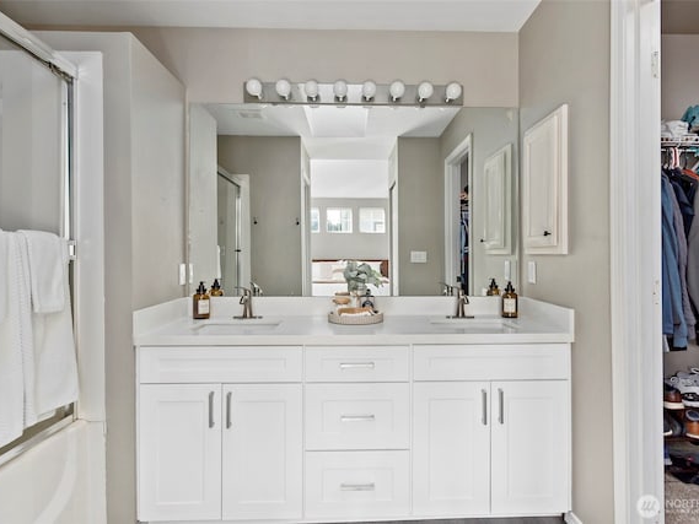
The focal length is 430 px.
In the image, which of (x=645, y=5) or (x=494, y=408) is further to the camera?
(x=494, y=408)

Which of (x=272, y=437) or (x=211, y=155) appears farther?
(x=211, y=155)

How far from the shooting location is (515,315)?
87.7 inches

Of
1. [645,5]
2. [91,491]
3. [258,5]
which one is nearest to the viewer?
[645,5]

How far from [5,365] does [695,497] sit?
282cm

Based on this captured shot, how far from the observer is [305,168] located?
2391mm

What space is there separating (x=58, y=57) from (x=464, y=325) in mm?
2093

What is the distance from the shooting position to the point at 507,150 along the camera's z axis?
7.57ft

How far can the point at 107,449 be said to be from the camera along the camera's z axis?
1.79 m

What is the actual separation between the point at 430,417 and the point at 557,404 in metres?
0.53

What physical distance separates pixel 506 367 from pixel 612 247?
2.07 feet

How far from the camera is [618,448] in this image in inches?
58.9

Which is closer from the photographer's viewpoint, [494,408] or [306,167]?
[494,408]

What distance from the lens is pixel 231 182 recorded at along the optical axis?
7.83 feet

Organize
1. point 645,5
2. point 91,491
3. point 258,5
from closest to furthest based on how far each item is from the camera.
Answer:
point 645,5
point 91,491
point 258,5

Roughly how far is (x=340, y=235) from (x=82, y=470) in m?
1.56

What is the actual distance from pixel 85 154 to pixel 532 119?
6.65ft

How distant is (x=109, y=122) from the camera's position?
1744 mm

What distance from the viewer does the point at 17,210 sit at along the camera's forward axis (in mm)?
1456

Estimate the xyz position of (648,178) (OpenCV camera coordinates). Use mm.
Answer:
(997, -279, 1421)

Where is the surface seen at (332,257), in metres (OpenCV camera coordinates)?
(-0.09, -0.03, 2.40)

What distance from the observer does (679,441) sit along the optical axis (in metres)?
2.15

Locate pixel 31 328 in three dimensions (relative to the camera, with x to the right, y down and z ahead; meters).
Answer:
(-1.03, 0.21, 1.41)
